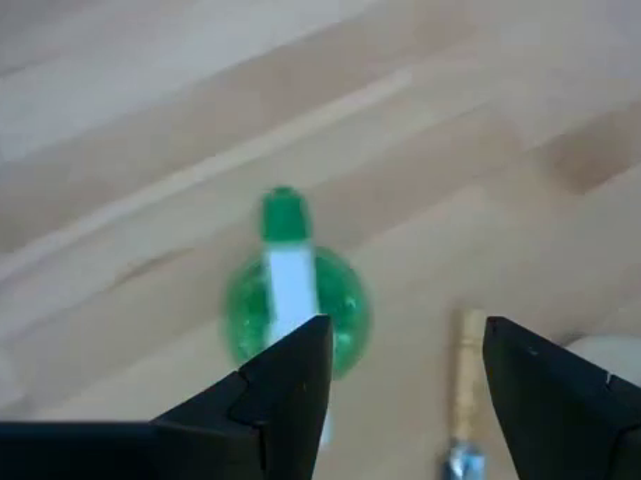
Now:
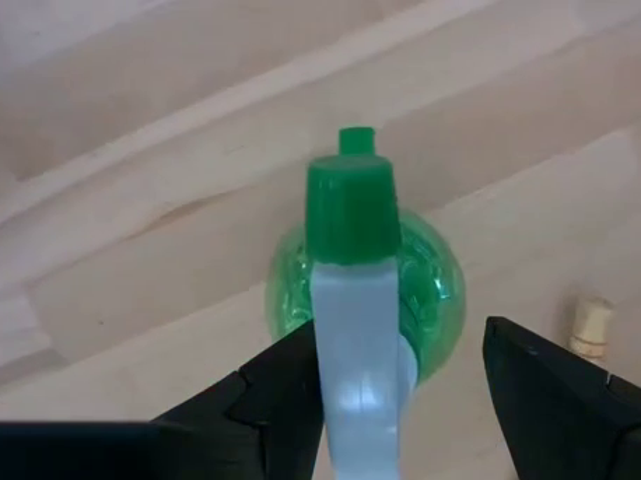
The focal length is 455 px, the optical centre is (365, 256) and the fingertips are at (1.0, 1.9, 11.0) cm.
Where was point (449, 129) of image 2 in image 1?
[354, 192]
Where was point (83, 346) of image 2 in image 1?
[55, 392]
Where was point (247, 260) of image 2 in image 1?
[201, 303]
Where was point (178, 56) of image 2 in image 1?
[143, 148]
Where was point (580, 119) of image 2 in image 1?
[443, 179]
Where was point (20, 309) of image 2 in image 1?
out of view
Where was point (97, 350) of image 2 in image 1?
[69, 395]
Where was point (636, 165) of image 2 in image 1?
[487, 208]
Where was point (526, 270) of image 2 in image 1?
[420, 290]
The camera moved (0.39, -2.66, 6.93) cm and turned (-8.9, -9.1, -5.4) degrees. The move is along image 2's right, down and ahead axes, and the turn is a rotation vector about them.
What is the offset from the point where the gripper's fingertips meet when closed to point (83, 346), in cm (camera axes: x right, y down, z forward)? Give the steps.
Match in image 1: (55, 392)
Lens distortion: small
With the camera's turn undone = (55, 392) rotated by (8.9, 9.1, 5.4) degrees = (151, 287)
Parallax in x = 151 - 83 = 68 px
Pixels from centre = 151 - 365 = -214 px
Depth = (focal length * move right - pixels from centre * move ahead) / parallax = (455 * 0.39 - (-214) * 6.93) / 68 = (177.45 - (-1483.02)) / 68 = 1660.47 / 68 = 24.4 cm
Right of the camera ~ -15.3 cm
Down from the camera ~ 4.9 cm
Offset = (right, down, depth) - fingertips = (-15.3, 4.9, 24.4) - (1.0, 1.9, 11.0) = (-16.3, 3.0, 13.4) cm
Would the fingertips close on that exact spot? no
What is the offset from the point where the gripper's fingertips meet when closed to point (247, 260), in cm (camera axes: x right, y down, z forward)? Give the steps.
Match in image 1: (201, 303)
Lens distortion: small
With the camera's turn undone = (201, 303) rotated by (8.9, 9.1, 5.4) degrees = (279, 220)
Parallax in y = 220 - 260 = -40 px
Pixels from centre = 220 - 256 = -36 px
Depth = (focal length * move down - pixels from centre * move ahead) / parallax = (455 * (-2.66) - (-36) * 6.93) / (-40) = (-1210.3 - (-249.48)) / (-40) = -960.82 / (-40) = 24.0 cm
Right of the camera = (x - centre x) * depth / focal length = (247 - 365) * 24.0 / 455 = -6.2 cm
Down from the camera = (y - centre y) * depth / focal length = (260 - 256) * 24.0 / 455 = 0.2 cm
Offset = (right, down, depth) - fingertips = (-6.2, 0.2, 24.0) - (1.0, 1.9, 11.0) = (-7.2, -1.7, 13.0) cm
Would the fingertips close on that exact spot? no
